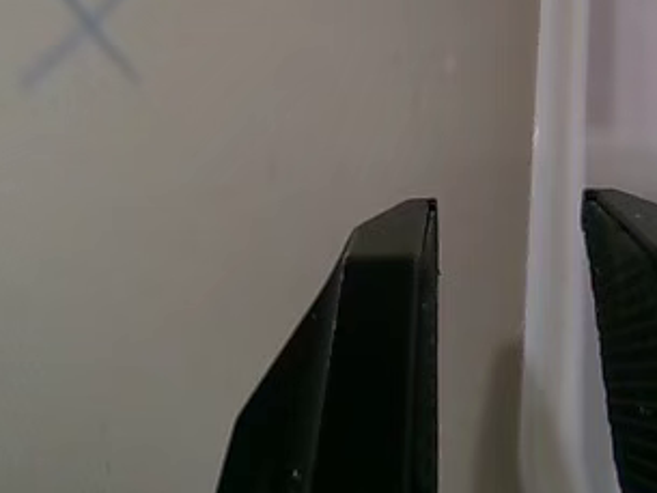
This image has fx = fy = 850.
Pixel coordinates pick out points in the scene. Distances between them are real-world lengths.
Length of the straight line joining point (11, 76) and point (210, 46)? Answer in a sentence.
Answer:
The vector from point (11, 76) to point (210, 46) has a length of 3.4 centimeters.
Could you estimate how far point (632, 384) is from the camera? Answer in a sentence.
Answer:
Seen from the camera, point (632, 384) lies at a depth of 7.5 centimeters.
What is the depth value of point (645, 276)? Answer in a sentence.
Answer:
In this image, the depth of point (645, 276) is roughly 7.3 centimeters.
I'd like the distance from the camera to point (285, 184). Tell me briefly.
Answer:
In camera coordinates, point (285, 184) has a depth of 14.9 centimeters.
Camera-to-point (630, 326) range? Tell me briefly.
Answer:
Point (630, 326) is at a depth of 7.6 centimeters.
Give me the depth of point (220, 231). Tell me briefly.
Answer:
Point (220, 231) is at a depth of 14.6 centimeters.
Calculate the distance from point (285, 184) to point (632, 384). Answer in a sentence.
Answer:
In the real scene, point (285, 184) and point (632, 384) are separated by 8.5 centimeters, point to point.
